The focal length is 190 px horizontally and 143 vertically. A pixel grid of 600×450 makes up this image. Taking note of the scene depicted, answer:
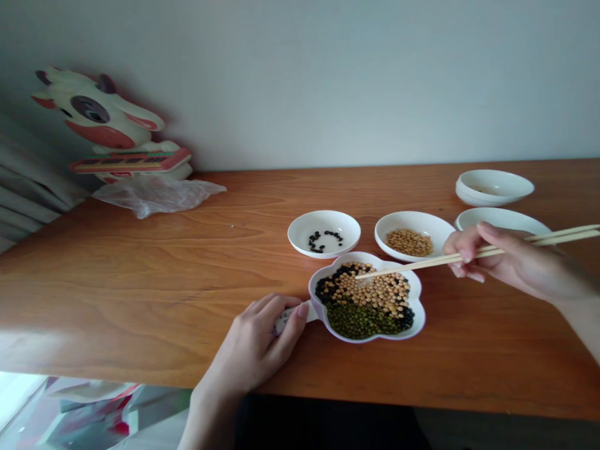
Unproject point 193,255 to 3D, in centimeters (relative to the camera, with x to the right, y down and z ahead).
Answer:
(-19.5, 7.5, 37.7)

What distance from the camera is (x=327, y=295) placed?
268mm

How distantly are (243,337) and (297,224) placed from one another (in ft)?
0.685

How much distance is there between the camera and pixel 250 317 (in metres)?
0.220

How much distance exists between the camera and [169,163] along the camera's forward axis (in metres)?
0.502

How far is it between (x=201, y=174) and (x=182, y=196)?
176 millimetres

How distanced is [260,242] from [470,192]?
1.421ft

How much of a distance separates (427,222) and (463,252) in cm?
14.1

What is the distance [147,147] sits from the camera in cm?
54.7

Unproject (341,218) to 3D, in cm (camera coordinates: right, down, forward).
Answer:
(7.1, -1.4, 32.4)

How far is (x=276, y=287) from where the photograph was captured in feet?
0.997

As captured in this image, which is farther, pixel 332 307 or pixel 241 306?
pixel 241 306

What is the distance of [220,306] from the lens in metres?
0.293

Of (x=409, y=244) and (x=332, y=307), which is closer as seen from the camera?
(x=332, y=307)

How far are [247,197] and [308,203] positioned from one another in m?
0.159

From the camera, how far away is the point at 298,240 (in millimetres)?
339

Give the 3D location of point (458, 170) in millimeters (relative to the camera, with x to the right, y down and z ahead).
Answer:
(429, -196, 490)

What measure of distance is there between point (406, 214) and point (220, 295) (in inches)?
13.23

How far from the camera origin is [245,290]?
30.6 cm

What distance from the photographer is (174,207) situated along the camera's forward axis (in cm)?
49.2
